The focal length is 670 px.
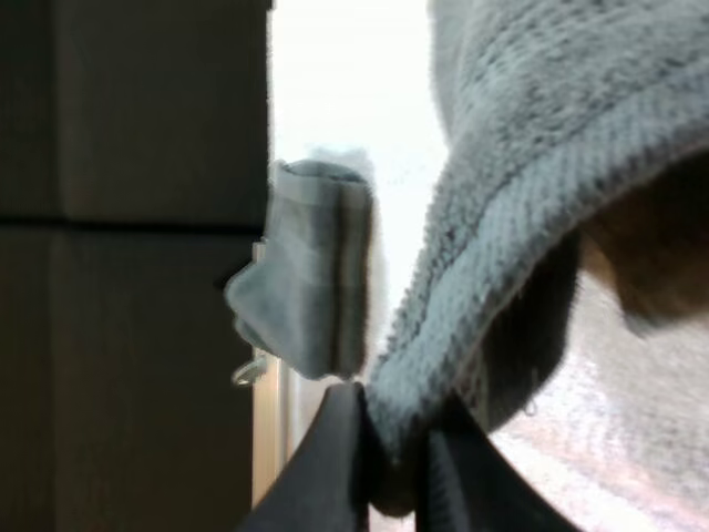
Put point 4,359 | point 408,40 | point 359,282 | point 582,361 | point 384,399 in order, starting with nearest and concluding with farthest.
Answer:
point 384,399, point 582,361, point 408,40, point 359,282, point 4,359

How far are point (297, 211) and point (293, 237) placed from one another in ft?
0.110

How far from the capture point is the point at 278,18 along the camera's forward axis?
2.080 feet

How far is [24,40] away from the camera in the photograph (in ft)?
3.342

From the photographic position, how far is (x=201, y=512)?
1.253 metres

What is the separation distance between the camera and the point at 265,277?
54.4cm

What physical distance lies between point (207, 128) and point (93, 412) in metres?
0.523

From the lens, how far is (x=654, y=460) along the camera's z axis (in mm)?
258

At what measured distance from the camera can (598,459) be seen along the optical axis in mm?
283

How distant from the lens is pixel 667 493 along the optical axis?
253 mm

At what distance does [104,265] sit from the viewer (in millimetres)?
1137

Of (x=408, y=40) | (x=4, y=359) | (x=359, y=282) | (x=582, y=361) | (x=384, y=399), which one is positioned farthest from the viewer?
(x=4, y=359)

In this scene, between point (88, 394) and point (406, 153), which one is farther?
point (88, 394)

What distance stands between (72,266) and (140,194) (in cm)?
16.2

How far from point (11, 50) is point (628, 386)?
3.451 ft

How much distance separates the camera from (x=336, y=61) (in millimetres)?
517

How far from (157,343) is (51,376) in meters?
0.174

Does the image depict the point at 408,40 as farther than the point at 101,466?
No

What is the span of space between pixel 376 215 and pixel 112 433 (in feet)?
2.929

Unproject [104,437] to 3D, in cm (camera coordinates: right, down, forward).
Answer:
(-44.3, 27.6, 116.9)

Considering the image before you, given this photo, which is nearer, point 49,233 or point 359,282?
point 359,282

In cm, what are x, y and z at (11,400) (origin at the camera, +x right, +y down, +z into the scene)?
(-57.0, 20.2, 110.6)

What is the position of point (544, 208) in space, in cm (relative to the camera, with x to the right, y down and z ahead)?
(2.6, -1.0, 9.6)
